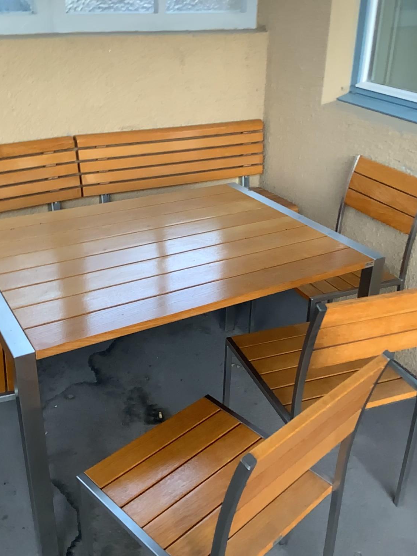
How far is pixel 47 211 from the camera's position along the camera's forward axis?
221cm

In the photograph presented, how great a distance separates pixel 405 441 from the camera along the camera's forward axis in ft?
6.85

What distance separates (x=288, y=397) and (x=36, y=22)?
6.89ft

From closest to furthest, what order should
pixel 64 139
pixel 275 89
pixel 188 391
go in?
pixel 188 391 → pixel 64 139 → pixel 275 89

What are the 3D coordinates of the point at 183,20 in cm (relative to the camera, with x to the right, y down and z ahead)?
(-13, -135, 304)

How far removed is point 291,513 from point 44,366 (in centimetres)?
146

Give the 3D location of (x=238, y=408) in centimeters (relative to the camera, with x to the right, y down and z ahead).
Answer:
(12, 52, 237)

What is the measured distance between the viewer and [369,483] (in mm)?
2020

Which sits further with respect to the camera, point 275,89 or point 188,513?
point 275,89

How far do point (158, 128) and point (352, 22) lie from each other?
1092mm

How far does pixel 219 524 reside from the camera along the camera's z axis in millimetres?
1145

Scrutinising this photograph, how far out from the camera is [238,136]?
3.30m

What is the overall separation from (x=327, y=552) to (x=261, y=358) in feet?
1.93

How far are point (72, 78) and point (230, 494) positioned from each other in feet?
7.75

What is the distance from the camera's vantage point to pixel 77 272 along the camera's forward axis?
1.76 m

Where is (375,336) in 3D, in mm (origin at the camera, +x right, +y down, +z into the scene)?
(426, 149, 1512)

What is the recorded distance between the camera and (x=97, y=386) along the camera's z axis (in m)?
2.45

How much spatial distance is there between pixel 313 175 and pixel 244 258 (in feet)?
4.25

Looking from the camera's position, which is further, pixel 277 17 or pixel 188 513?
pixel 277 17

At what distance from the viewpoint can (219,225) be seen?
2118 millimetres

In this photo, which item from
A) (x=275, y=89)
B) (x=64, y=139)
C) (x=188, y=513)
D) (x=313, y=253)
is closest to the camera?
(x=188, y=513)

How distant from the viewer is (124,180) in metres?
3.07

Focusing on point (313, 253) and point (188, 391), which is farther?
point (188, 391)
